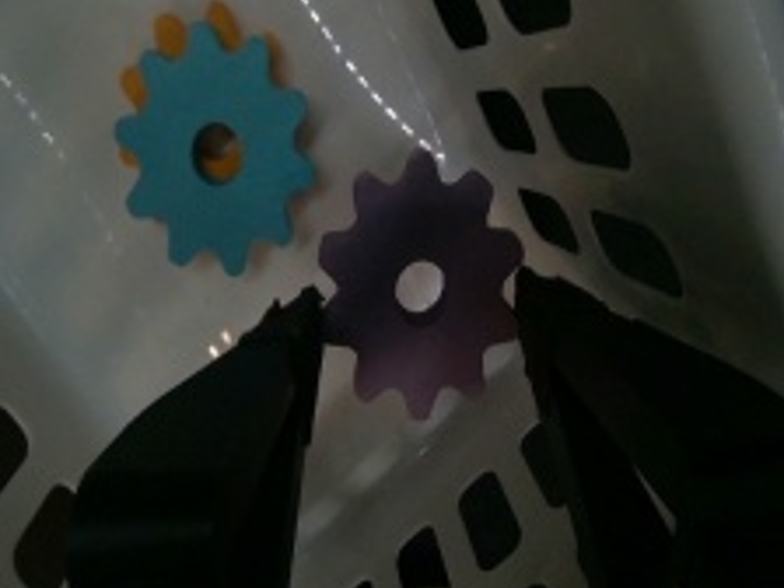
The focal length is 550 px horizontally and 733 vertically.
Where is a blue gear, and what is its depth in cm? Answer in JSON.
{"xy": [194, 89], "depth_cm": 17.0}
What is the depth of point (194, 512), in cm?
7.0
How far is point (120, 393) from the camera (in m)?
0.189
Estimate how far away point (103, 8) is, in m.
0.167
